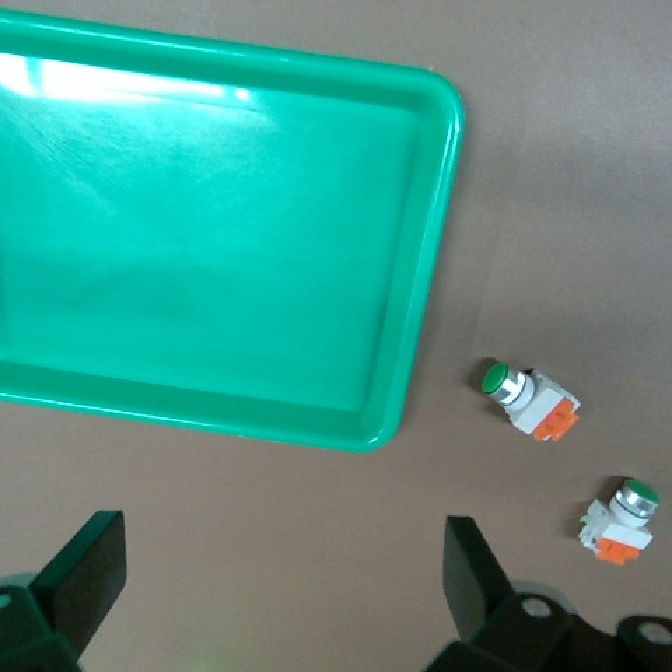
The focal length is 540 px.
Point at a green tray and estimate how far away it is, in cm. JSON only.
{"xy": [170, 230], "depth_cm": 36.3}
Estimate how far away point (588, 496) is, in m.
0.434
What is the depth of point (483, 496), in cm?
43.8
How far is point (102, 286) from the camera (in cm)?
38.0
